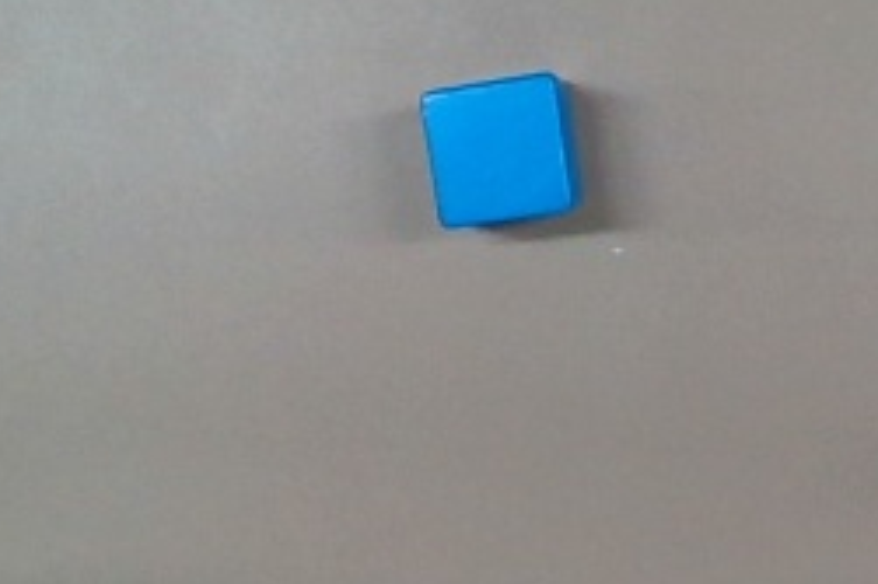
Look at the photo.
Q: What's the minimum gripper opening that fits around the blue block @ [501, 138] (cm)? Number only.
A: 5.1
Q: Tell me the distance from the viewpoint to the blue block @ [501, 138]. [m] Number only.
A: 0.494
